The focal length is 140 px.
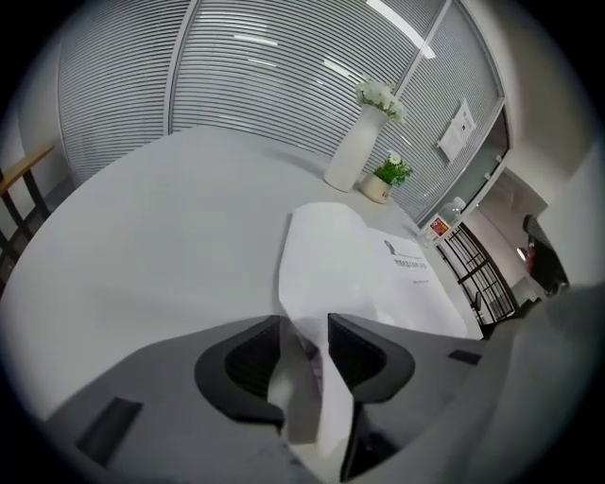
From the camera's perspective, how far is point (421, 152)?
785mm

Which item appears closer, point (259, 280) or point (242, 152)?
point (259, 280)

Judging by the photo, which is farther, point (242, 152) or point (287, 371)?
point (242, 152)

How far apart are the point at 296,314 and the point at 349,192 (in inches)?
16.59

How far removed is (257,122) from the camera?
0.578m

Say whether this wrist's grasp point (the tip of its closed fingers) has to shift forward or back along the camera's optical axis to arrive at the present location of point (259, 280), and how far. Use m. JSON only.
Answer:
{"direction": "forward", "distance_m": 0.021}

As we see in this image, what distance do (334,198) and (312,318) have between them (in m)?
0.290

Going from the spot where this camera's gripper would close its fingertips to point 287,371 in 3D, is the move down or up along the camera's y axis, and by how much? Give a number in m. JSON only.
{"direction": "down", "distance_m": 0.043}

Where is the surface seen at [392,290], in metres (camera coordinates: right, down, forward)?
(0.124, 0.066, 0.173)

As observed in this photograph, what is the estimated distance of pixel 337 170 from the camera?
0.370m

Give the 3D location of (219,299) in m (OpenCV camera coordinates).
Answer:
(-0.069, 0.047, 0.104)

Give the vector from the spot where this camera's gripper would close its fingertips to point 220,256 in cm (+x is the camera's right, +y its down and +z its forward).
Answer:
(-9.0, -4.0, 2.0)

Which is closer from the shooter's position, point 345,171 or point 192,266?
point 192,266

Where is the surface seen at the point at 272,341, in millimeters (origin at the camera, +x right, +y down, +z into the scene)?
(-21, 68, 85)

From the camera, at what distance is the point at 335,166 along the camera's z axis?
37.0 centimetres

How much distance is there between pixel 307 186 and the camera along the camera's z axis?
1.089 ft

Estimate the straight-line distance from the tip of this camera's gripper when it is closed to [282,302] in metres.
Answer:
0.029

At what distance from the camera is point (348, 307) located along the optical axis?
0.446 ft

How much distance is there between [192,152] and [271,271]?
0.371m

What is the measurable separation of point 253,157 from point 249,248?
12.99 inches

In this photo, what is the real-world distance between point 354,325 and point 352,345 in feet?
0.039

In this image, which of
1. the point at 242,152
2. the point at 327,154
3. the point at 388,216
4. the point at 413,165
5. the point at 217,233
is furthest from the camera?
the point at 413,165

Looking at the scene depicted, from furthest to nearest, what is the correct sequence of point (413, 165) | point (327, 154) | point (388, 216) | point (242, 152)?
point (413, 165), point (327, 154), point (388, 216), point (242, 152)

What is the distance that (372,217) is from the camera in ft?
1.175

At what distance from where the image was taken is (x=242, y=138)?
485 mm

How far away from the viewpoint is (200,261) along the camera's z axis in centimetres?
11.8

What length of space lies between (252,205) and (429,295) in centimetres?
34.0
